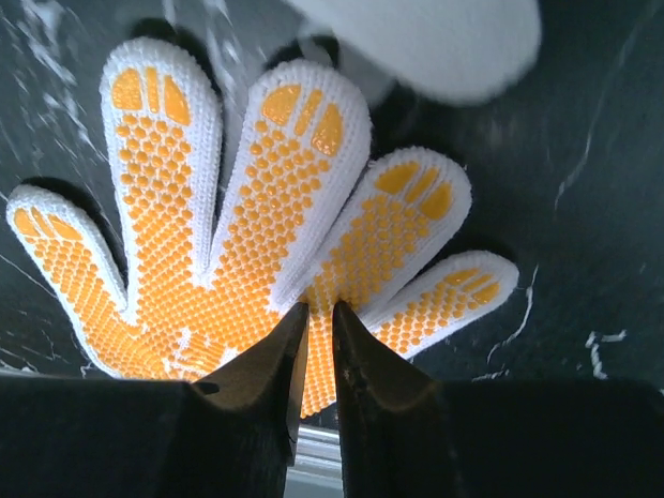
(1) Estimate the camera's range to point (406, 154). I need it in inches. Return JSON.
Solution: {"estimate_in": 3.9}
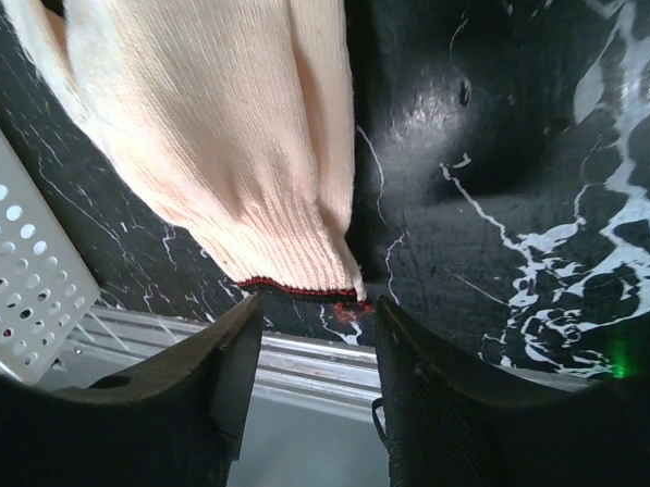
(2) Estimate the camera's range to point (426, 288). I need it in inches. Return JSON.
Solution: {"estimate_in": 7.6}
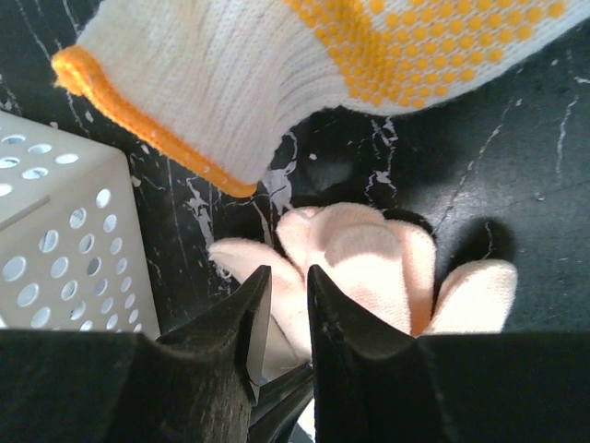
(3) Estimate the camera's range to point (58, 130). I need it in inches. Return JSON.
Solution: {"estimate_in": 6.9}
